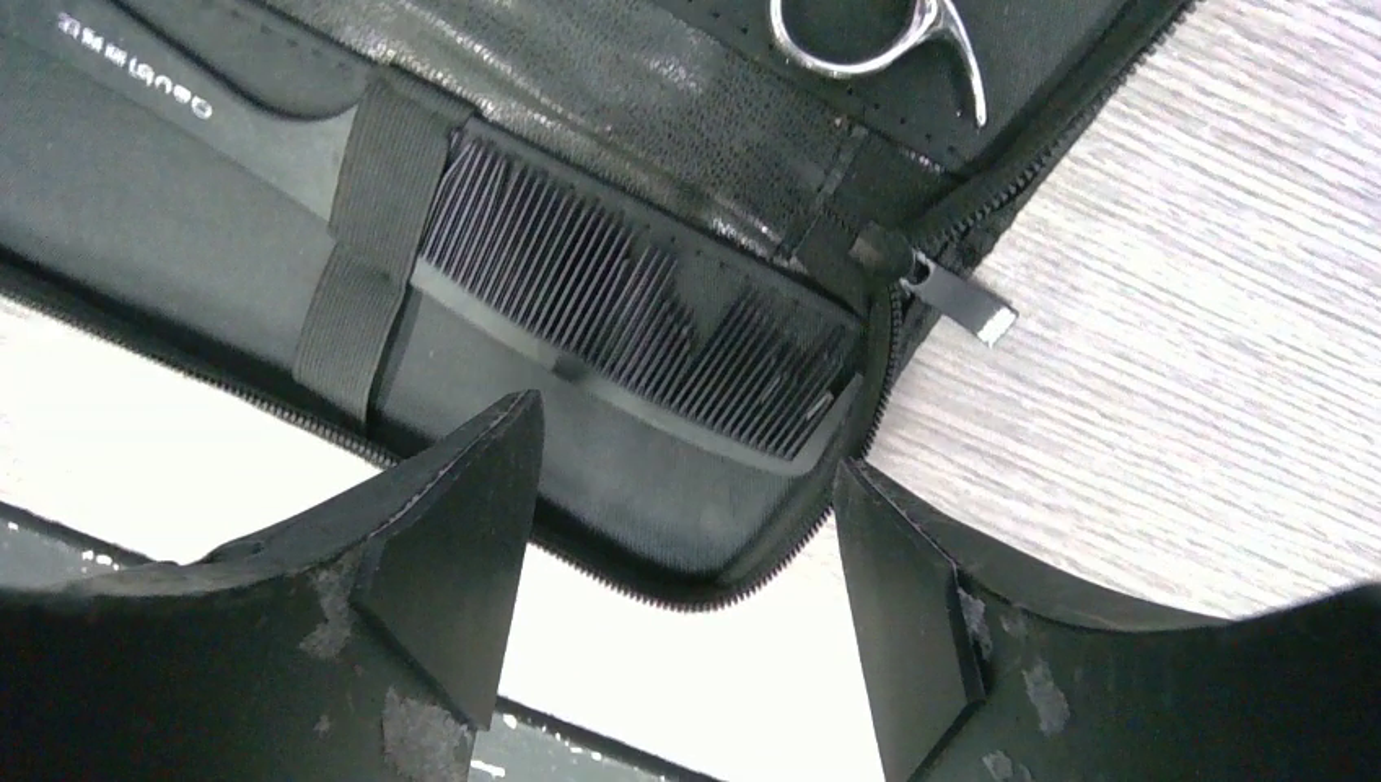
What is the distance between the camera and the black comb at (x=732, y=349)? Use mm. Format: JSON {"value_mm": 146}
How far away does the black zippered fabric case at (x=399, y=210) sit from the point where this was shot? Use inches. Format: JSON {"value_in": 5.6}
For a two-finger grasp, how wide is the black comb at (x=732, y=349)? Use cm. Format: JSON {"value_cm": 3.6}
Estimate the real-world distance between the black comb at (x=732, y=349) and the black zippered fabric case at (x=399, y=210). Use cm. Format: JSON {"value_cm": 7.3}
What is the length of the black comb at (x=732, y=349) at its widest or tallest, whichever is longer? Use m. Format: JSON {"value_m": 0.091}
